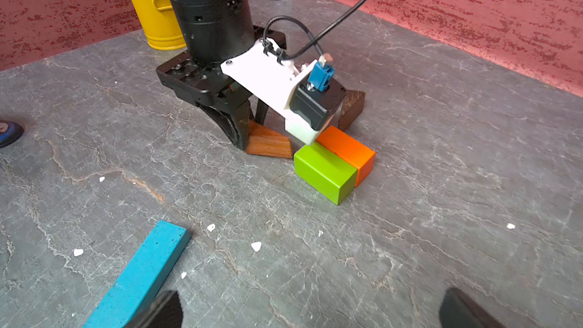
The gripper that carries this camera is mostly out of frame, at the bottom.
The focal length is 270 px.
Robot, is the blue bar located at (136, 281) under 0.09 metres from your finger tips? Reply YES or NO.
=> NO.
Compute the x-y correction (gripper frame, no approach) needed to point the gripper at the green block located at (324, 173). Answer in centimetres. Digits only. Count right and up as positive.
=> (1.4, -4.5)
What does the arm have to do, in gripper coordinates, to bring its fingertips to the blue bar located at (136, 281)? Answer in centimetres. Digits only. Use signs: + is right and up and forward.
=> (-13.5, -8.9, 8.4)
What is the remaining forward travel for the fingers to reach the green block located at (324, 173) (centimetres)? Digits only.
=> 16.6
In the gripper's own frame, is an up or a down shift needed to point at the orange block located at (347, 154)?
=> down
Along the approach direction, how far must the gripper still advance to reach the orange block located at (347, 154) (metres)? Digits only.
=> 0.188
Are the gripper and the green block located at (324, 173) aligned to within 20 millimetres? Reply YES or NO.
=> NO.
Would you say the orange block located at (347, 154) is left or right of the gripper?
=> right
